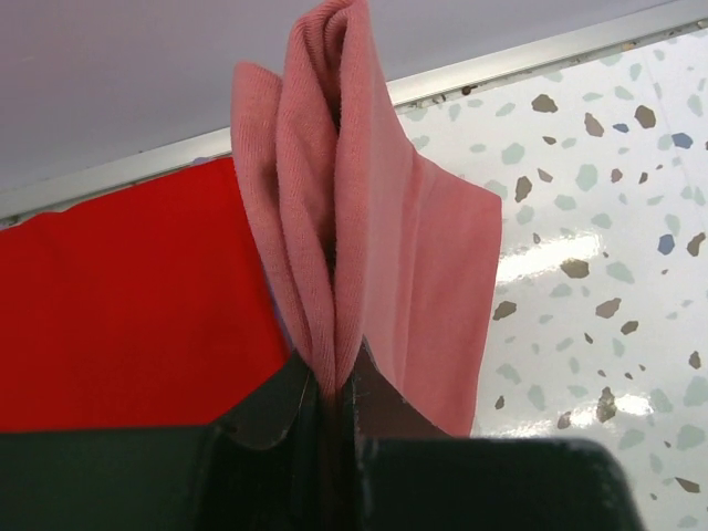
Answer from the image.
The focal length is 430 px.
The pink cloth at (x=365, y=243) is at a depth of 9.9 centimeters.
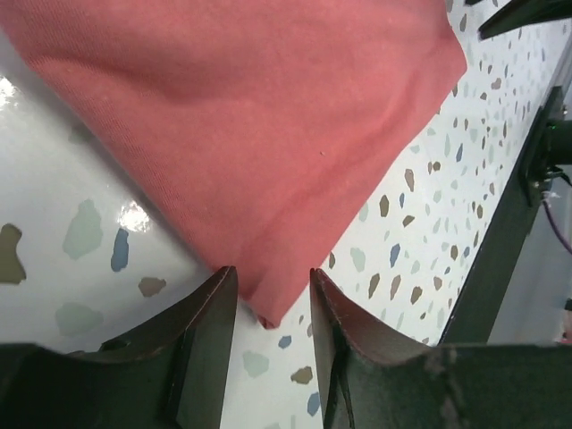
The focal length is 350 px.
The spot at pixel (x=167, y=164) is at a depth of 13.4 centimeters.
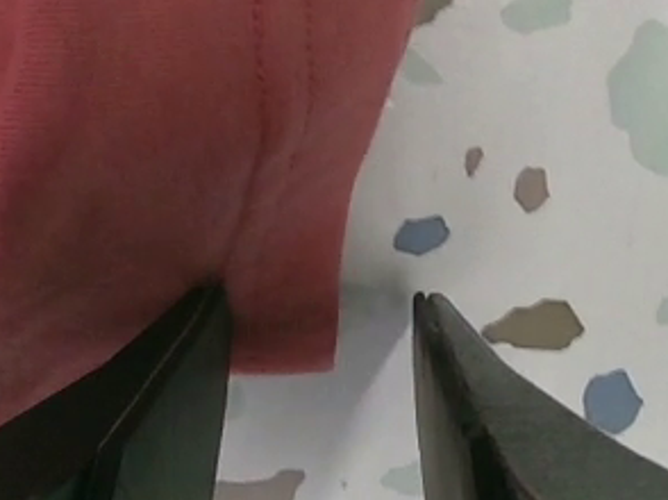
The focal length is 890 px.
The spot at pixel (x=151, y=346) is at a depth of 11.6 centimeters.
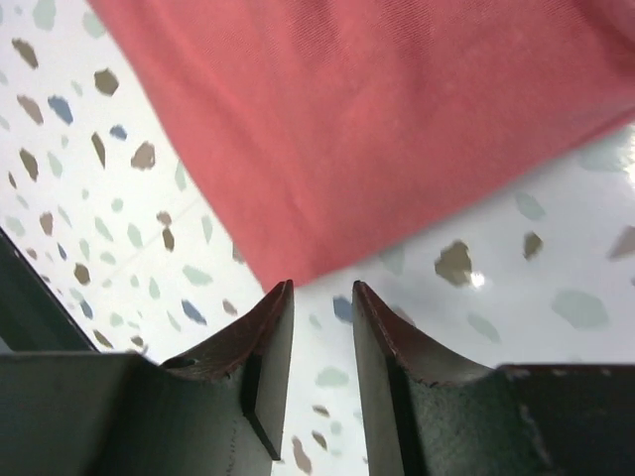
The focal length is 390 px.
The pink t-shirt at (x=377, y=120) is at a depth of 13.4 centimeters.
